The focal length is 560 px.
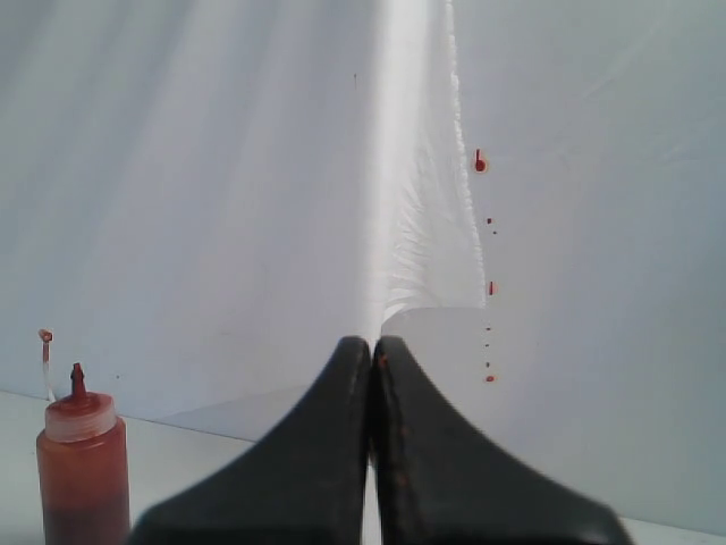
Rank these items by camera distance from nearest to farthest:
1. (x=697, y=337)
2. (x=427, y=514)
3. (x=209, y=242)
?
(x=427, y=514)
(x=697, y=337)
(x=209, y=242)

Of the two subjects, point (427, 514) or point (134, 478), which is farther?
point (134, 478)

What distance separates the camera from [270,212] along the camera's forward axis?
66.4cm

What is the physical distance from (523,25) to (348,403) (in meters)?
0.537

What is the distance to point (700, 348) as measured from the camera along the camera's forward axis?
560 mm

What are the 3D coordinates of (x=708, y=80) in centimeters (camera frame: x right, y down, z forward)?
(31.0, -15.4, 50.6)

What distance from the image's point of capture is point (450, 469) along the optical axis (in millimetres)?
67

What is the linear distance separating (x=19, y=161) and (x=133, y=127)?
20.7 centimetres

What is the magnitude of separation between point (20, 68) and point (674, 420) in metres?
0.880

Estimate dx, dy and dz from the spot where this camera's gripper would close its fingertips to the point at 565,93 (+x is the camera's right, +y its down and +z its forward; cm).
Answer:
(19.5, -18.6, 42.4)

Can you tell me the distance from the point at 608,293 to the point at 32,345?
816 mm

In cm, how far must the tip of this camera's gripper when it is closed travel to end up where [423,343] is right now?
54.4

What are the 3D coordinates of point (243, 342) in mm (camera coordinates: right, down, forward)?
(-154, 118, 723)

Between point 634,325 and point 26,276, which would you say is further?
point 26,276

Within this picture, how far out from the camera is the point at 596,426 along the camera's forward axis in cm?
61.3

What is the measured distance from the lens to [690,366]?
0.567m

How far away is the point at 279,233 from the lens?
2.187 feet

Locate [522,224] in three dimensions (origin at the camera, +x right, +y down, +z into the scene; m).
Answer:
(0.167, -0.028, 0.587)

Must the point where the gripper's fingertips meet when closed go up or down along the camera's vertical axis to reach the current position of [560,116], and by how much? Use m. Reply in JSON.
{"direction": "up", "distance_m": 0.166}

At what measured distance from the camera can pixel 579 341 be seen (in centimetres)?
59.7

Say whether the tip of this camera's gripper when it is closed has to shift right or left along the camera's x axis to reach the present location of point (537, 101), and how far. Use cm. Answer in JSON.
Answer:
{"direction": "right", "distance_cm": 17.0}

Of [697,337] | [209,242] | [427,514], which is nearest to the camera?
[427,514]

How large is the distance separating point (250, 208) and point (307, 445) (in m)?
0.616

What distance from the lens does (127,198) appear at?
729 mm

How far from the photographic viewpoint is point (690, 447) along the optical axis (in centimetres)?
58.5

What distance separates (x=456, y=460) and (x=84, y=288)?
836mm

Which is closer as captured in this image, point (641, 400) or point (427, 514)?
point (427, 514)
